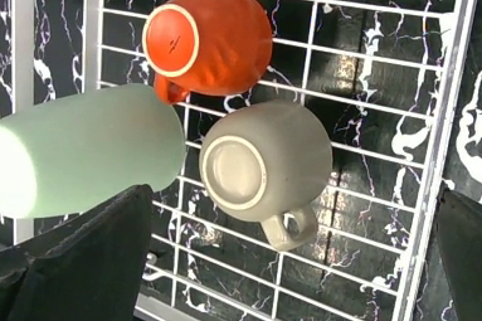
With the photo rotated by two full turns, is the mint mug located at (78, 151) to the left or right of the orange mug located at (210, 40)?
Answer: left
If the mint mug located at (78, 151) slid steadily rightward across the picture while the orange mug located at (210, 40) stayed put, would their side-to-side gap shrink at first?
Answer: yes
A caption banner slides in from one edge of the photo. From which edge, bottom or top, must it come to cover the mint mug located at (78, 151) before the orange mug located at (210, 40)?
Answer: bottom
